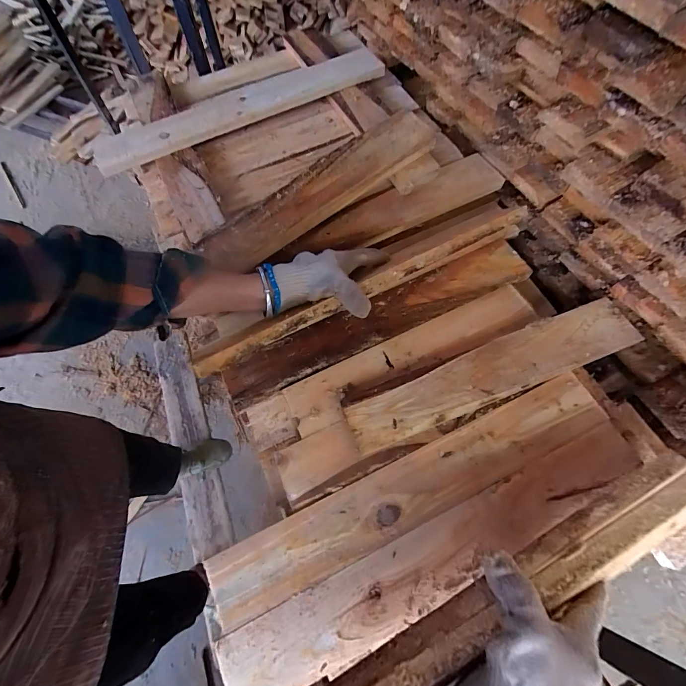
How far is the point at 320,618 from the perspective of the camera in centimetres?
36.7

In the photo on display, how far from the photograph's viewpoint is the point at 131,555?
135.0 cm

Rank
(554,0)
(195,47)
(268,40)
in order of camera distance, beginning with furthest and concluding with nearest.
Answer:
(268,40), (195,47), (554,0)

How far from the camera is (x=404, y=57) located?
0.632m

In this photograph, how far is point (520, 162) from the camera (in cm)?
50.7

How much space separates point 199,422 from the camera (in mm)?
1163

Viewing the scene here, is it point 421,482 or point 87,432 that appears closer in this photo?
point 421,482

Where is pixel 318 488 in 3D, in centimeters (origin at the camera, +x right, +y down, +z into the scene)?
(-2.9, 17.1, 41.4)

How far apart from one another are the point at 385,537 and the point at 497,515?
12.9 centimetres

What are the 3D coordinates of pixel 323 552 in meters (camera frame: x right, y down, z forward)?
(-0.022, 0.231, 0.391)

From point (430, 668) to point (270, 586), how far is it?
0.182 meters

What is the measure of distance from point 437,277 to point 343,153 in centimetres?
23.2

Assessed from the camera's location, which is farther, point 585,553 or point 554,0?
point 554,0

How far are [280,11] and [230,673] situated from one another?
191.4 centimetres

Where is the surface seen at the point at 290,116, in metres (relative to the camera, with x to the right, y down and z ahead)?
(-0.095, -0.407, 0.613)

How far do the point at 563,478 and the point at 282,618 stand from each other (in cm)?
34.9

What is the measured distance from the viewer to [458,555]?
38.9cm

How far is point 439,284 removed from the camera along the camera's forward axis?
52.6cm

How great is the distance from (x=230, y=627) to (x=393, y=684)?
0.187 metres

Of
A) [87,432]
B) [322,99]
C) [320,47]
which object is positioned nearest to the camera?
[87,432]

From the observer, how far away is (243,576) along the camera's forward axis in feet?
1.253

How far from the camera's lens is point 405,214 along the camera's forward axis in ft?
1.738

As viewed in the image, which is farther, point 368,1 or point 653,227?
point 368,1
